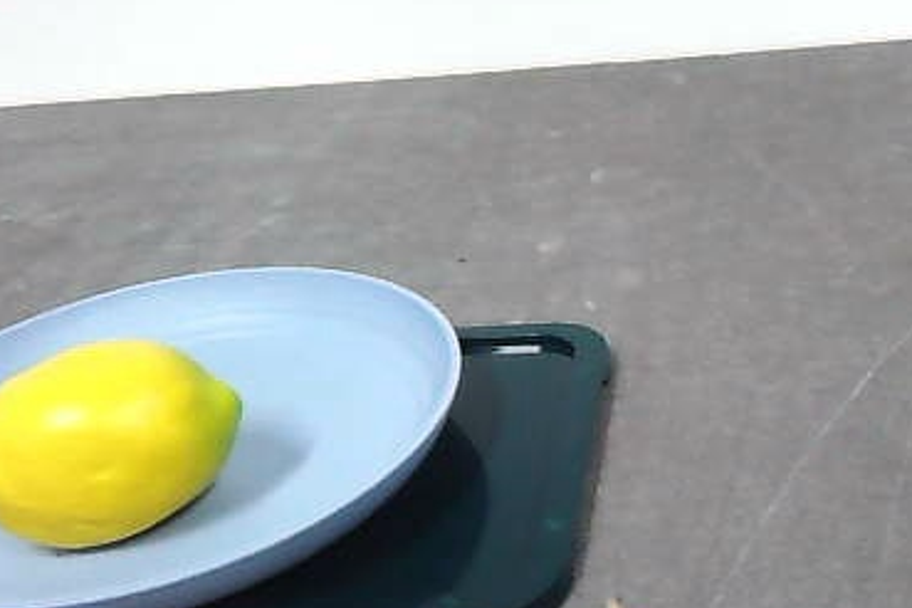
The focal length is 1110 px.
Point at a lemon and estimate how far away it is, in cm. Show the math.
Location: (90, 446)
Edges: (57, 355), (144, 529)
Size in pixels = √((144 - 57)² + (529 - 355)²) = 195 px
Physical size ≈ 5.7 cm
Distance from the camera = focal length · physical size / size in pixels = 1110 · 5.7 / 195 = 32.4 cm
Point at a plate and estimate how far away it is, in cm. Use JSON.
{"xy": [342, 364], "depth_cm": 40.2}
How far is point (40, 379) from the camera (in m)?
0.32
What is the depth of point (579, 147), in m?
0.60
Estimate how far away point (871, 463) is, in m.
0.35
